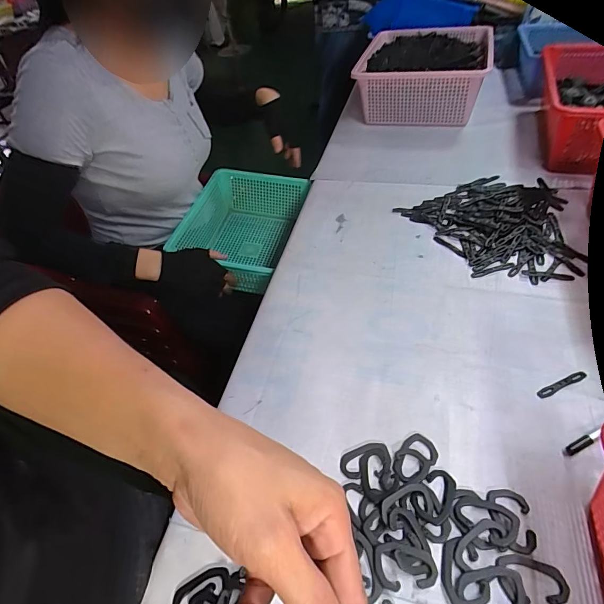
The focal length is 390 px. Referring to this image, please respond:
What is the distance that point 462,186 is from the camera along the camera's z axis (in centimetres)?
77.3

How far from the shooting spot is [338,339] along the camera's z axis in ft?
1.723

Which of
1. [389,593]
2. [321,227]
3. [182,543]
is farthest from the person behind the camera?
[321,227]

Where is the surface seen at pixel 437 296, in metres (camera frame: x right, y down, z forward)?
(0.193, -0.007, 0.556)

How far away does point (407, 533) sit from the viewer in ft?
1.177

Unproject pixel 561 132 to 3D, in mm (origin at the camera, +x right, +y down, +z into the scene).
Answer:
(490, -320, 739)

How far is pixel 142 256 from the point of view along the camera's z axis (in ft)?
2.075

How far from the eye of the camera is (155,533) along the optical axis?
0.389 metres

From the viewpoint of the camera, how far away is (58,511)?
0.291m

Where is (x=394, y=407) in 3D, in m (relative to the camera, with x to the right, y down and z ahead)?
(0.106, 0.122, 0.448)

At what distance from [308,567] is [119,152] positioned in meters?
0.641

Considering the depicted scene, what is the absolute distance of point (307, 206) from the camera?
78.8 cm

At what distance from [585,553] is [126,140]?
753mm

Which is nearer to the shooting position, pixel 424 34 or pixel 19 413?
pixel 19 413

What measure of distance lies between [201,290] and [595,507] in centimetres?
60.7

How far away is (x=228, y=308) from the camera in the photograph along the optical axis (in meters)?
0.740

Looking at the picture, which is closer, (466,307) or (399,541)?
(399,541)

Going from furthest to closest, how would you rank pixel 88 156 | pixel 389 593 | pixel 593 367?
pixel 88 156, pixel 593 367, pixel 389 593

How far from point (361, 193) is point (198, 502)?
726 millimetres

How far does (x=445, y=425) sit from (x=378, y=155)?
2.138ft

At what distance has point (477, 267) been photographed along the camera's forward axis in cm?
60.6

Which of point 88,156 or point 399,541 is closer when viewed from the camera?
point 399,541

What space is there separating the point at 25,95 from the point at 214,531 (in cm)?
62.2
